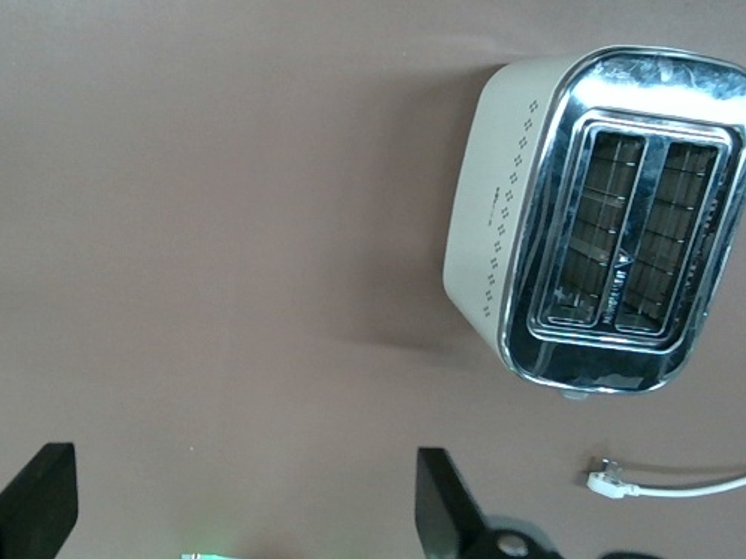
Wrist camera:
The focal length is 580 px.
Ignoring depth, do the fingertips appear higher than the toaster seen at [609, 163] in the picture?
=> No.
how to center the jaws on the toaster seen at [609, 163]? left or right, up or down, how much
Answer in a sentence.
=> Adjust 25.0 cm to the right and 9.2 cm up.
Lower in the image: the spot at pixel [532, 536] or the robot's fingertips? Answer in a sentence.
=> The spot at pixel [532, 536] is lower in the image.
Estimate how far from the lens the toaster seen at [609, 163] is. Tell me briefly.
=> Looks like 42.6 cm.
